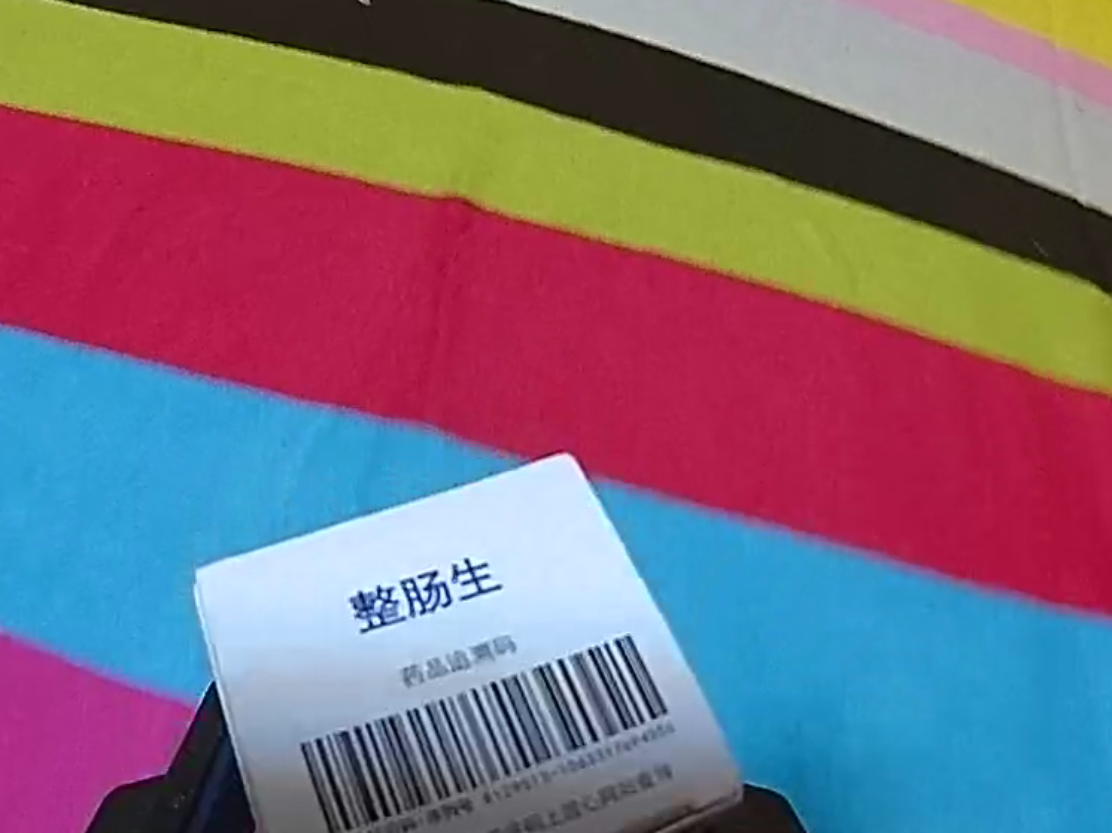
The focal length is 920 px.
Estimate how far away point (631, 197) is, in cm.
20.8
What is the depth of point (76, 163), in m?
0.206
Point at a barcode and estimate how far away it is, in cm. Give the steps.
Position in the image: (458, 702)
Edges: (315, 791), (653, 680)
Span in pixels = √((653 − 315)² + (791 − 680)²) = 356 px
Physical span ≈ 3.4 cm
Depth = focal length × physical span / span in pixels = 920 × 3.4 / 356 = 8.8 cm
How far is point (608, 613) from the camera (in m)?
0.092
